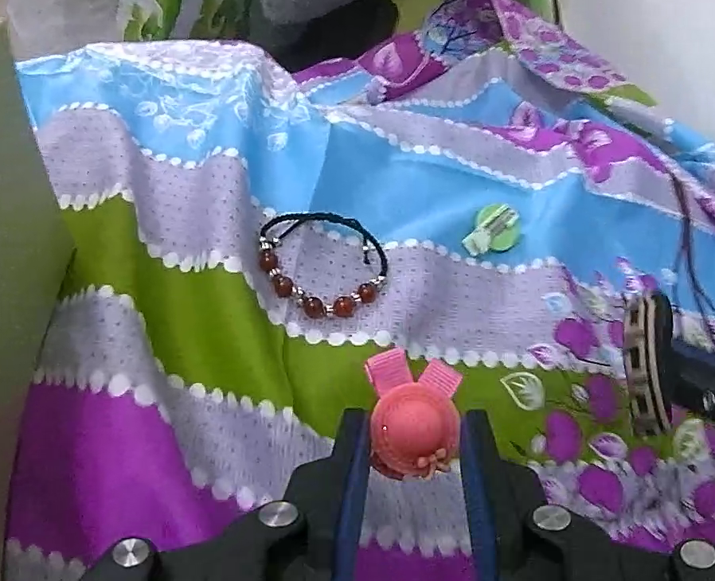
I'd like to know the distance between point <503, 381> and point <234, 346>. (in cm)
About 11.1cm

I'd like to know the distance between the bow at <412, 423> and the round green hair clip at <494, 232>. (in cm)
About 14.5cm

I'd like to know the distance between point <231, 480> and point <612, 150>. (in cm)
About 33.0cm

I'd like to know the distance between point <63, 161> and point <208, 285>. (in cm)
About 10.5cm

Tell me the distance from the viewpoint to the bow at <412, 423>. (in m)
About 0.121m

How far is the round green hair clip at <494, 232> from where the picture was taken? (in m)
About 0.238m

